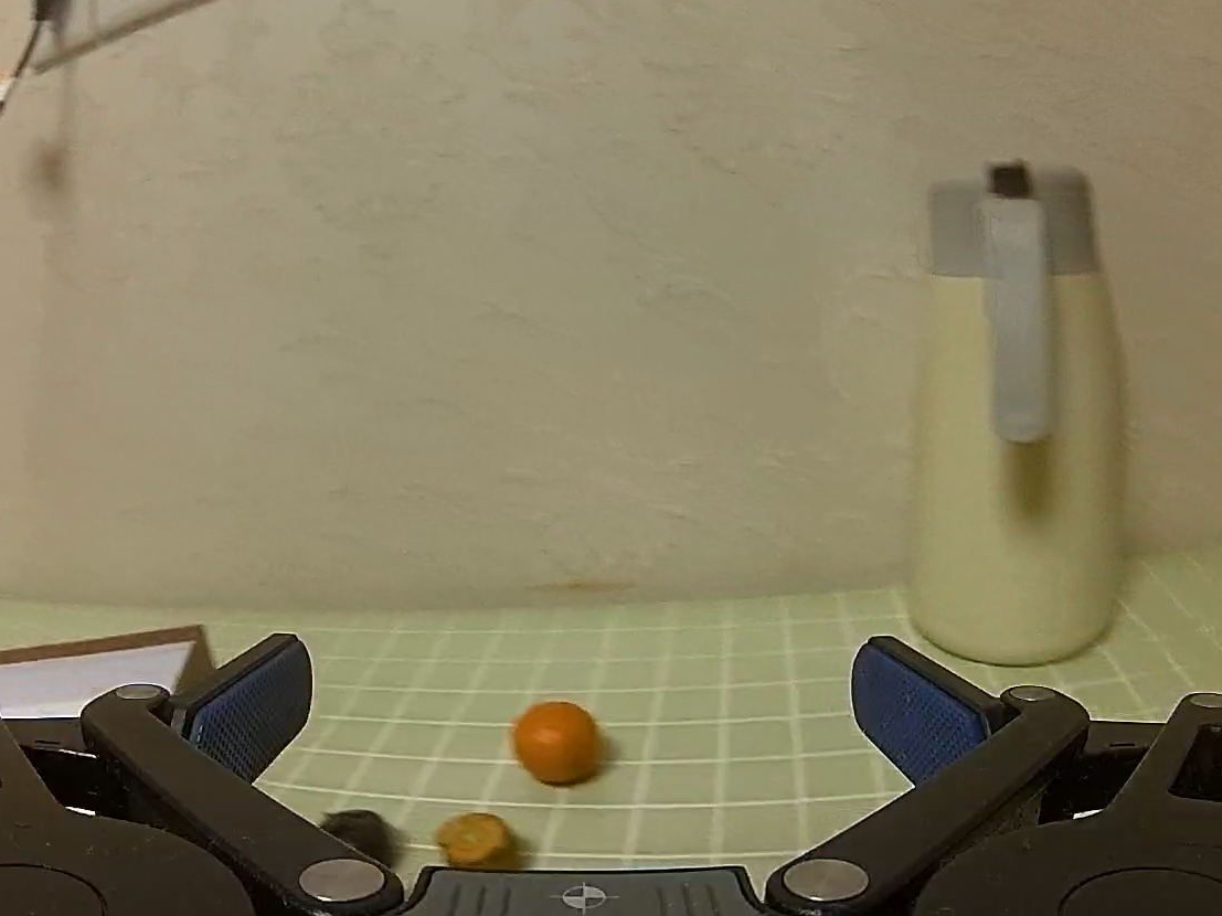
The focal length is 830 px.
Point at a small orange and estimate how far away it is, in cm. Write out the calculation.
Pixel: (558, 744)
Edge pixels: (514, 753), (599, 732)
Span in the image = sqrt((599 - 514)**2 + (753 - 732)**2) = 88 px
True span ~ 4.2 cm
Distance = focal length * true span / span in the image = 830 * 4.2 / 88 = 39.6 cm
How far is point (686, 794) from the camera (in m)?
0.362
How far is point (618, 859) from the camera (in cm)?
32.5
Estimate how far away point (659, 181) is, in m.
0.512
